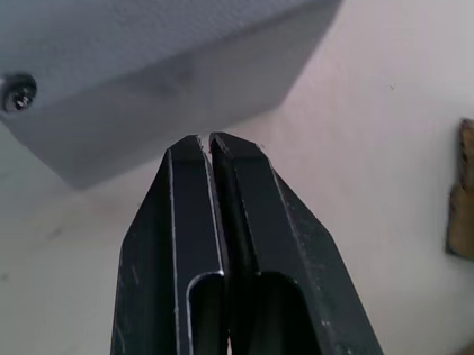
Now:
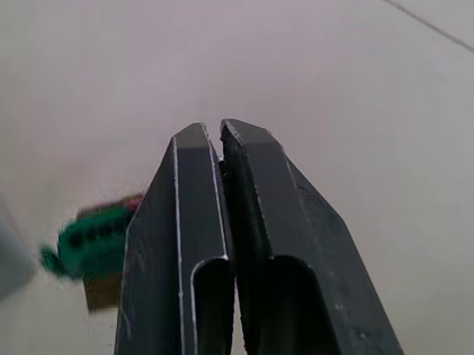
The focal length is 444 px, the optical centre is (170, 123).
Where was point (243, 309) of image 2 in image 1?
on the gripper
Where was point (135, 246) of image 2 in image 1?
on the gripper
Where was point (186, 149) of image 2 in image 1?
on the gripper
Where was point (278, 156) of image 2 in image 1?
on the gripper
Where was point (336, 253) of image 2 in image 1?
on the gripper
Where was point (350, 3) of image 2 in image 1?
out of view
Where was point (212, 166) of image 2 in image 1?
on the gripper
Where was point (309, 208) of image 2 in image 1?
on the gripper
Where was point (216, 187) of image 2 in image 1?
on the gripper
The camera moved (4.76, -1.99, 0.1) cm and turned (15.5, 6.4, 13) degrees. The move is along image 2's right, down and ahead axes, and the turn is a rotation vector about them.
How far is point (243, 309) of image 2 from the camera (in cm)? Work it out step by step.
Same point in image 1: it moves with the camera, so can't triangulate
Estimated depth: about 6.9 cm
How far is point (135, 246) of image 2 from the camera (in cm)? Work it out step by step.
Same point in image 1: it moves with the camera, so can't triangulate
Estimated depth: about 6.3 cm
